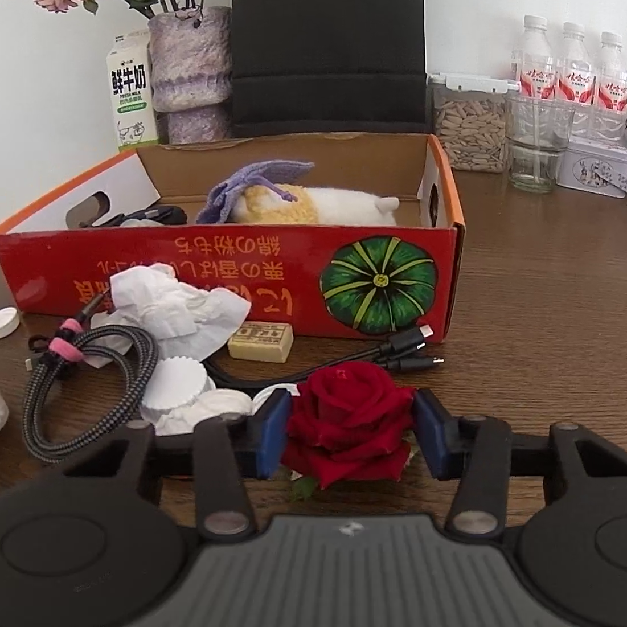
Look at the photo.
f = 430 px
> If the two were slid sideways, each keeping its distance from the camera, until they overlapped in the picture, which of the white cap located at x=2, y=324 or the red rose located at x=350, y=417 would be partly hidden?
The white cap.
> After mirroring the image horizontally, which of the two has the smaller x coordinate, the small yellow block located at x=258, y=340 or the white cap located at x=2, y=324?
The small yellow block.
